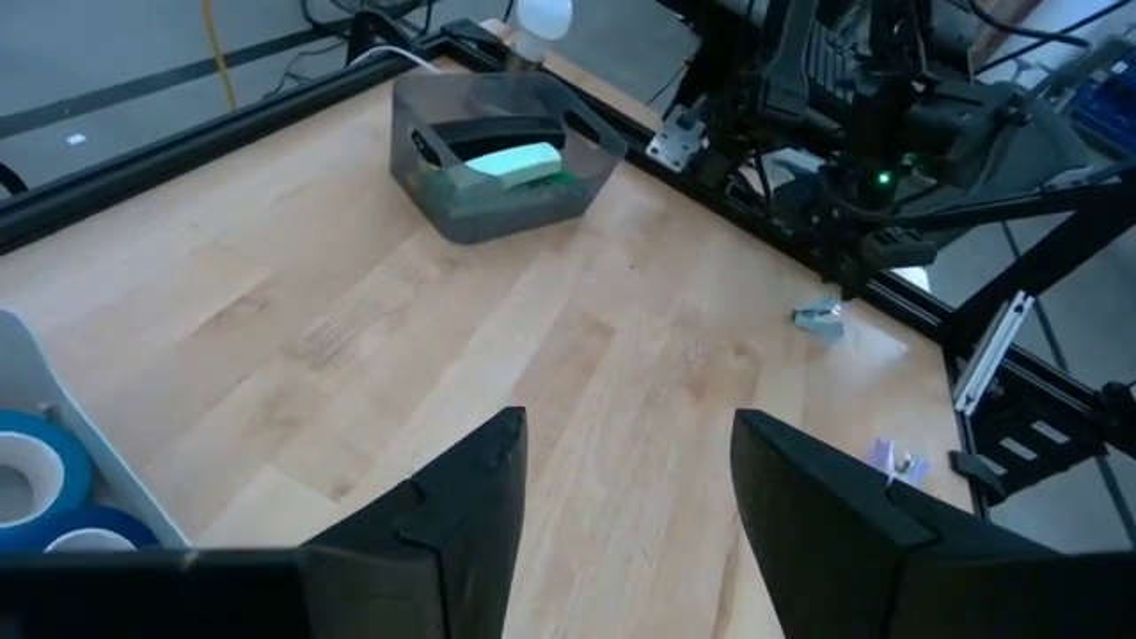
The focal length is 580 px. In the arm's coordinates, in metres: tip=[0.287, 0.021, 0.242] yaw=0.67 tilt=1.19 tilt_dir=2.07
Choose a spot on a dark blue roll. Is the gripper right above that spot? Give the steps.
Dark blue roll: at (41, 449)
Going straight down, the gripper lands: below the picture
Offset right in the picture ~ -0.182 m
Offset up in the picture ~ 0.081 m
Picture right, in the arm's axes = (cos(yaw), sin(yaw)) = (cos(0.67), sin(0.67)) = (0.784, 0.621)
Picture up, in the arm's axes = (-sin(yaw), cos(yaw)) = (-0.621, 0.784)
Move = offset right * picture right + offset up * picture up = -0.182 * (0.784, 0.621) + 0.081 * (-0.621, 0.784) = (-0.193, -0.050) m
Target = tip + move = (0.287, 0.021) + (-0.193, -0.050) = (0.094, -0.029) m
Distance to move = sqrt((-0.193)**2 + (-0.050)**2) = 0.199 m
Lined up (within 0.02 m)? 0.199 >= 0.02, so no
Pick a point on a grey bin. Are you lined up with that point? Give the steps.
Grey bin: at (487, 212)
Going straight down, the gripper lands: below the picture
Offset right in the picture ~ -0.008 m
Offset up in the picture ~ 0.357 m
Picture right, in the arm's axes = (cos(yaw), sin(yaw)) = (cos(0.67), sin(0.67)) = (0.784, 0.621)
Picture up, in the arm's axes = (-sin(yaw), cos(yaw)) = (-0.621, 0.784)
Move = offset right * picture right + offset up * picture up = -0.008 * (0.784, 0.621) + 0.357 * (-0.621, 0.784) = (-0.228, 0.275) m
Target = tip + move = (0.287, 0.021) + (-0.228, 0.275) = (0.059, 0.296) m
Distance to move = sqrt((-0.228)**2 + 0.275**2) = 0.357 m
Lined up (within 0.02 m)? 0.357 >= 0.02, so no
